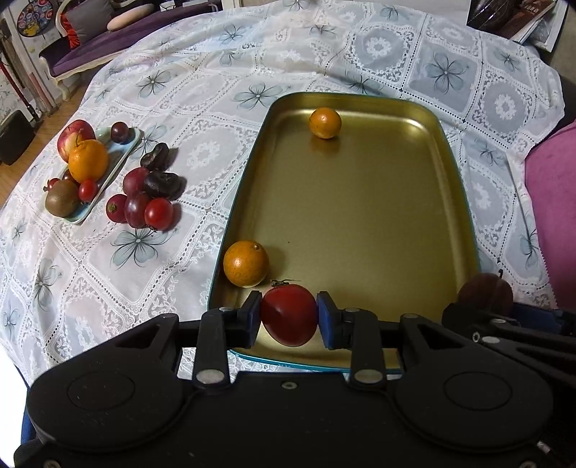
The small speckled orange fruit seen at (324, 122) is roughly 39 millimetres across.
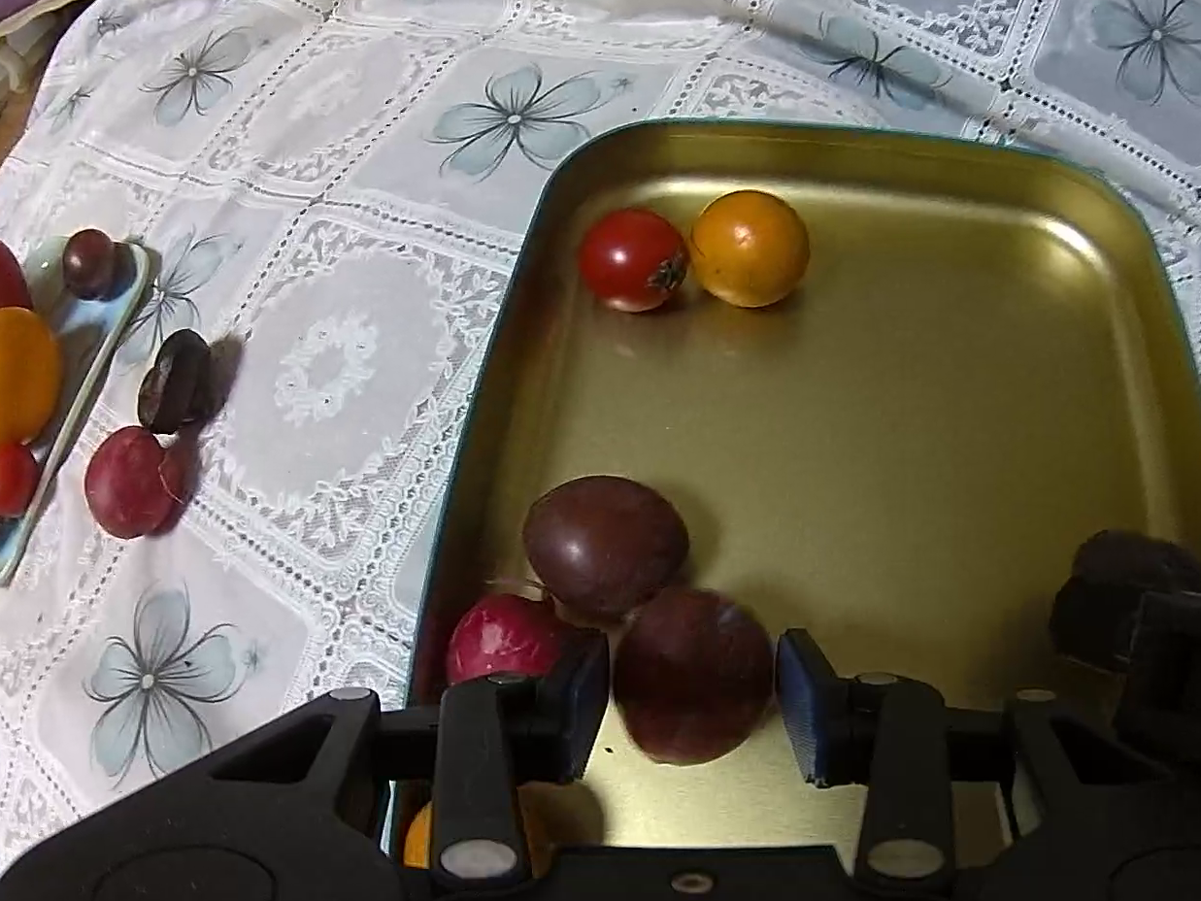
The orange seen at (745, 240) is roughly 37 millimetres across.
